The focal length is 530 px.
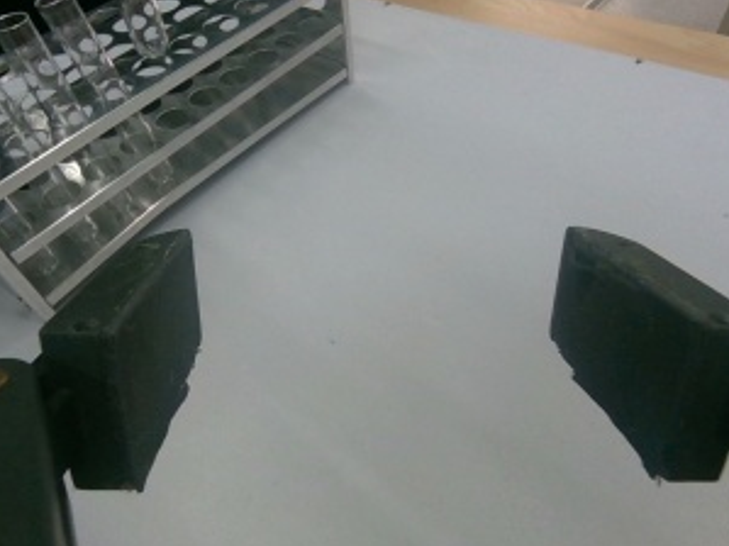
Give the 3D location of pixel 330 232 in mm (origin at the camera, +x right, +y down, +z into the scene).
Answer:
(-18, -21, 270)

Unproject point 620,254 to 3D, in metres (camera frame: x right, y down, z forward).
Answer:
(0.042, -0.003, 0.089)

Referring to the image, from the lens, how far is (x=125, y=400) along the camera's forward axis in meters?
0.07

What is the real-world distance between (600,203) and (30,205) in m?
0.27

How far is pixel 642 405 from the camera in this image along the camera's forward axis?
0.08 metres

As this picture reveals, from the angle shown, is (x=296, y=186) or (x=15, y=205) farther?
(x=296, y=186)

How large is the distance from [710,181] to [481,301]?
14.4cm

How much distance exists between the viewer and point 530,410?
204 millimetres

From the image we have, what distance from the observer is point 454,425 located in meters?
0.20

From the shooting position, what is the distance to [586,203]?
273mm

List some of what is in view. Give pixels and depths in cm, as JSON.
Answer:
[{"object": "metal rack", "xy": [6, 98], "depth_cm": 20.2}]

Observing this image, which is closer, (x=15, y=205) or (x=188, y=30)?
(x=15, y=205)

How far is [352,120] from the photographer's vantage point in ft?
1.09

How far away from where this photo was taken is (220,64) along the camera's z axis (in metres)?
0.30

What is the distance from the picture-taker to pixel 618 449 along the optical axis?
193mm

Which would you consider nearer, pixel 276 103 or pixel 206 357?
pixel 206 357

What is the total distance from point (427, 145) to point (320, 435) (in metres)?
0.18

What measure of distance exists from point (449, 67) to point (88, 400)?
349 millimetres
